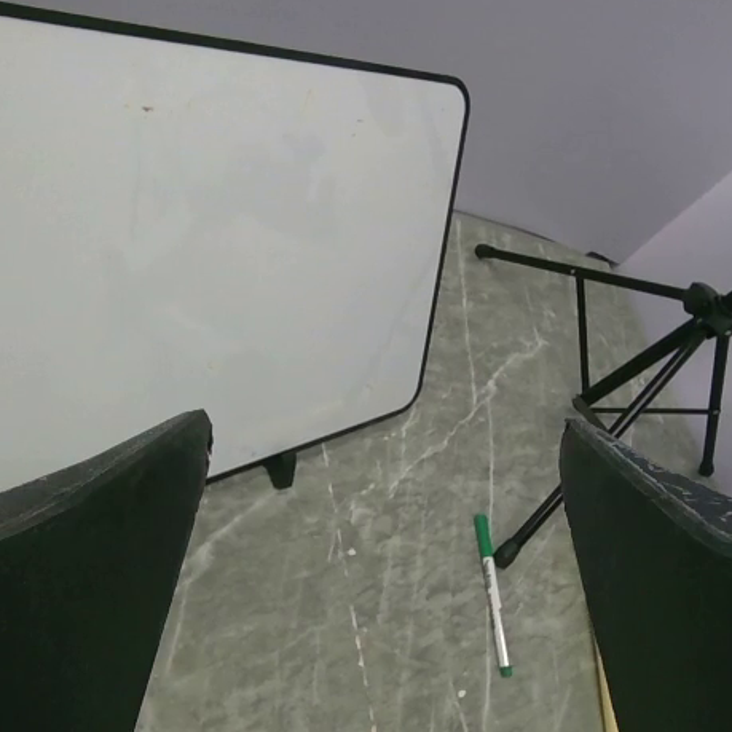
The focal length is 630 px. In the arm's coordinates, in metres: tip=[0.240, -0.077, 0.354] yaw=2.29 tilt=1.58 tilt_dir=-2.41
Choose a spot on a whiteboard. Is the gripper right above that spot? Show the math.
Whiteboard: pixel (158, 225)
Where the gripper would land: (102, 697)
Gap right in the picture ≈ -0.068 m (measured parallel to the ground, though from here the point appears right of the landing spot)
Gap up in the picture ≈ 0.205 m
Picture right, in the arm's axes = (cos(yaw), sin(yaw)) = (cos(2.29), sin(2.29)) = (-0.659, 0.752)
Picture up, in the arm's axes = (-sin(yaw), cos(yaw)) = (-0.752, -0.659)
Move = gap right * picture right + gap up * picture up = -0.068 * (-0.659, 0.752) + 0.205 * (-0.752, -0.659) = (-0.109, -0.186) m
Target = tip + move = (0.240, -0.077) + (-0.109, -0.186) = (0.131, -0.263) m
Length of the move = sqrt((-0.109)^2 + (-0.186)^2) = 0.216 m
Lined up (within 0.02 m)? 0.216 >= 0.02, so no
